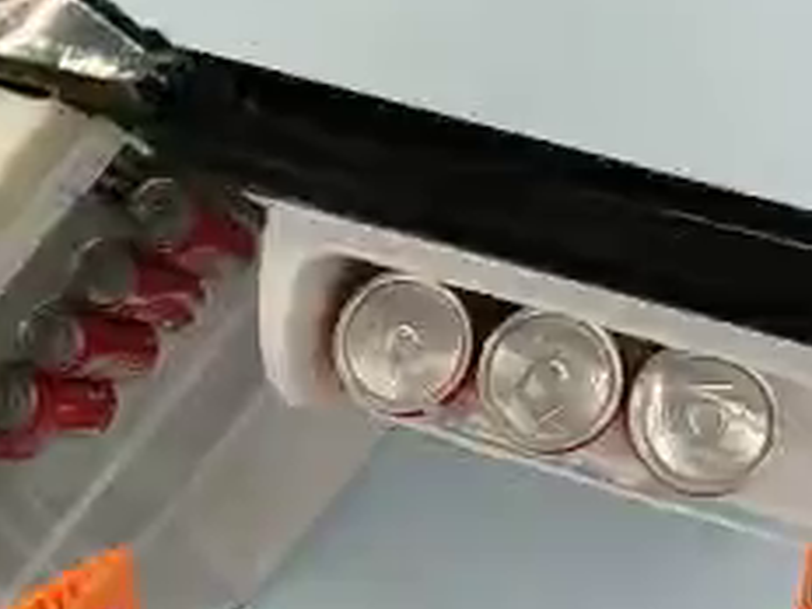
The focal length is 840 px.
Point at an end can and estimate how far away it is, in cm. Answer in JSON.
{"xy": [705, 421], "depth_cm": 30.7}
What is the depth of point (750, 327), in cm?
24.4
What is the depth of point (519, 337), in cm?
31.6
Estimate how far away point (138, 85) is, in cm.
25.6
